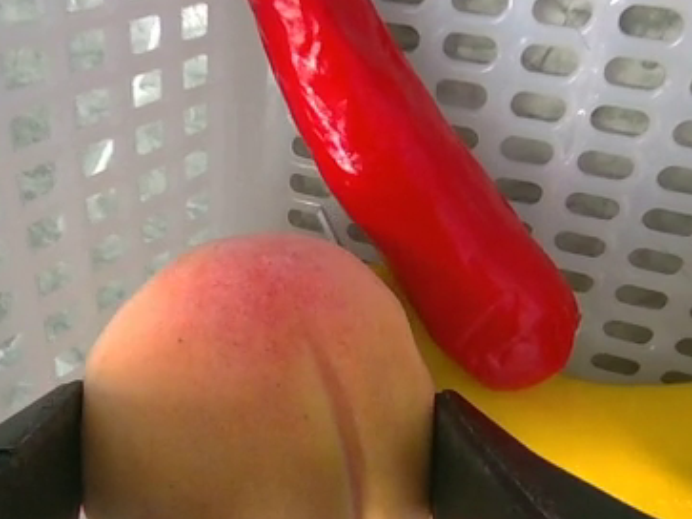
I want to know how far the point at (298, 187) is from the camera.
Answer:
I'd say 7 in.
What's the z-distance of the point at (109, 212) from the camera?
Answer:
Its depth is about 6 in.
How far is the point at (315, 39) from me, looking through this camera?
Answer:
Looks like 5 in.
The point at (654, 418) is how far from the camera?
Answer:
6 in from the camera.
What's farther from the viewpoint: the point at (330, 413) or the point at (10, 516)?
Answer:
The point at (330, 413), I'd say.
